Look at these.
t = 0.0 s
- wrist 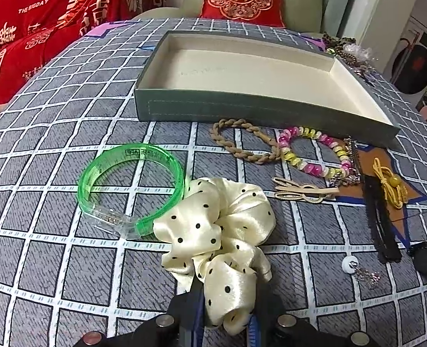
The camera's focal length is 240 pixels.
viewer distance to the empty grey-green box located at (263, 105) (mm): 206
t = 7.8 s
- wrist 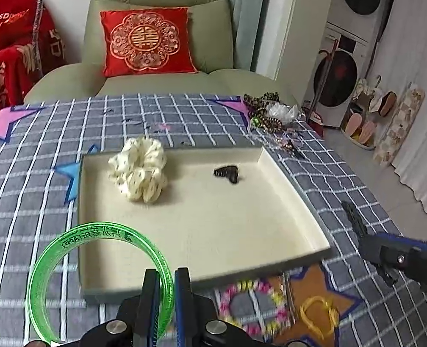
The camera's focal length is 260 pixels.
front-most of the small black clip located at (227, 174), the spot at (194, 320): spot at (194, 320)
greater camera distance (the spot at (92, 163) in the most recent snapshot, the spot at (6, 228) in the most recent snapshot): spot at (92, 163) in the most recent snapshot
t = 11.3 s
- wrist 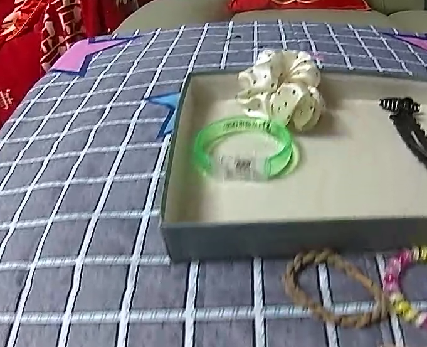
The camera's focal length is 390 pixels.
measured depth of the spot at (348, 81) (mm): 369
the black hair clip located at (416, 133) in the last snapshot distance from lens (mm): 316
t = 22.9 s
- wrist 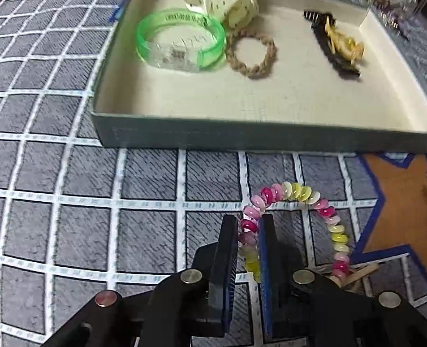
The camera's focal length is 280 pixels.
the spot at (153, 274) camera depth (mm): 142
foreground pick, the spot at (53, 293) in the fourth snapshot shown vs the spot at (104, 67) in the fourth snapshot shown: spot at (53, 293) in the fourth snapshot shown
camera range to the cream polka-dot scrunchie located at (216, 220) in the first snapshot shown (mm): 125
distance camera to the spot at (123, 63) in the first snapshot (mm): 312
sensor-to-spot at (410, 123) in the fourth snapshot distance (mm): 225
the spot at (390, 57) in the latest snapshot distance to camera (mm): 251
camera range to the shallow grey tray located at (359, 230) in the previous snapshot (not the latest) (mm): 212
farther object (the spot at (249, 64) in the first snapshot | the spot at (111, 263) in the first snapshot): spot at (249, 64) in the first snapshot
